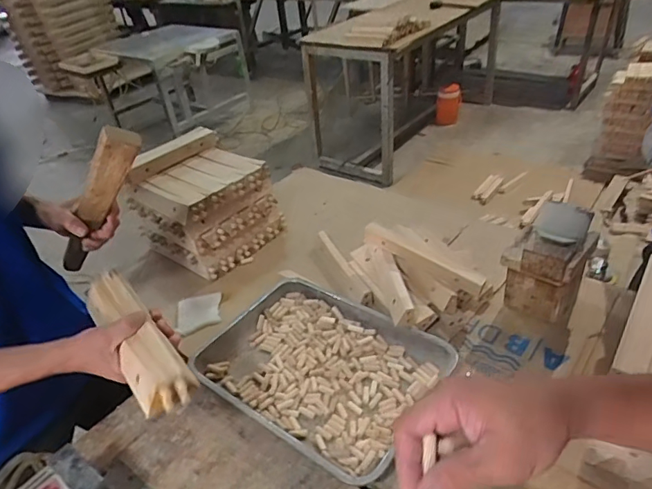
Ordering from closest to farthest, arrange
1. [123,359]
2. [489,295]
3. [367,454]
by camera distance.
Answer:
[123,359] < [367,454] < [489,295]

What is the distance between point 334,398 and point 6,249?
0.56 m

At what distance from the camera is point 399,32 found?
229.2 centimetres

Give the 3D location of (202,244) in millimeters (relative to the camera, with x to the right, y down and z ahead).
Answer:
(-268, 1, 1032)

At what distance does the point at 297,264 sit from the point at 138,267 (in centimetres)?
38.6

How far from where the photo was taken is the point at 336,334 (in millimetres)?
880

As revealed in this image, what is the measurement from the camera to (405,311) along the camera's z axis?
2.679ft

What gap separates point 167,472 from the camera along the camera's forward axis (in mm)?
704

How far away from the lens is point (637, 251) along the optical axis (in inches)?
78.42

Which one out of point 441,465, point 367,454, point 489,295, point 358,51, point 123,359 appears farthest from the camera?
point 358,51

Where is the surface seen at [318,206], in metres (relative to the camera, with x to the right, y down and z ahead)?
(-0.021, -0.103, 1.276)

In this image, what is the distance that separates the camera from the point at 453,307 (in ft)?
2.83

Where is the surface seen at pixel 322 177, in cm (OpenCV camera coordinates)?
(-0.9, -18.8, 134.3)

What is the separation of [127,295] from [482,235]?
0.75m

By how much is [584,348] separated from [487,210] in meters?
1.87

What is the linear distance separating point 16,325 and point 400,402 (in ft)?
1.99

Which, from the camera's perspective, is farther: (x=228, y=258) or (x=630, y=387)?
(x=228, y=258)

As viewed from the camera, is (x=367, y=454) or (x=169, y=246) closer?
(x=367, y=454)

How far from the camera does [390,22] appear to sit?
92.83 inches

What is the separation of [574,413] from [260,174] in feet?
2.85

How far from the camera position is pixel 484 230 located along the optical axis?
3.556 ft

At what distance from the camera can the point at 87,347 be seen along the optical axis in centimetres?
59.2
